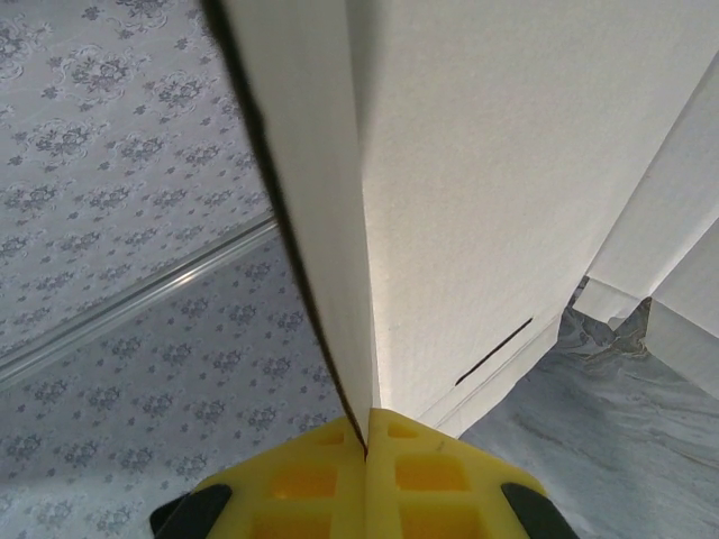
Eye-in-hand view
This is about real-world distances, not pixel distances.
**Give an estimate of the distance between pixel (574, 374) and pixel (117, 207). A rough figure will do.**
22 in

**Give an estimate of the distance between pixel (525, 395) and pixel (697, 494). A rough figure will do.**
6 in

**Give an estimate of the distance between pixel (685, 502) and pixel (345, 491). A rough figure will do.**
13 in

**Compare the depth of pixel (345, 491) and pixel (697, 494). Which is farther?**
pixel (697, 494)

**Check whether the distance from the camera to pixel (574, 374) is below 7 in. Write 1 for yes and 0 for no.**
0

